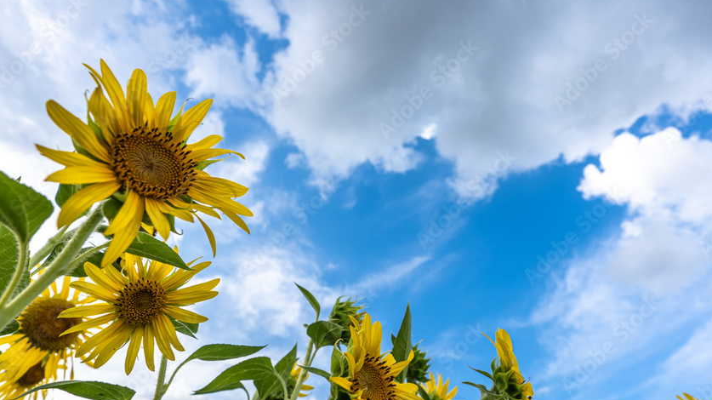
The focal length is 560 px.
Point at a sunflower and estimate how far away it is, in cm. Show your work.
Position in the image: (140, 162)
Edge pixels: (47, 105), (247, 228)
Size in the image = √((247 - 47)² + (228 - 105)²) = 235 px
Real size ≈ 17.8 cm
Depth = focal length · real size / size in the image = 560 · 17.8 / 235 = 42.4 cm
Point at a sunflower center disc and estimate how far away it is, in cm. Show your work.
Position in the image: (152, 163)
Edge pixels: (114, 145), (191, 183)
Size in the image = √((191 - 114)² + (183 - 145)²) = 86 px
Real size ≈ 6.6 cm
Depth = focal length · real size / size in the image = 560 · 6.6 / 86 = 43.0 cm
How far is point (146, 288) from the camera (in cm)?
56.0
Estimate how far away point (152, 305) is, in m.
0.558
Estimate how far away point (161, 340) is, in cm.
55.2
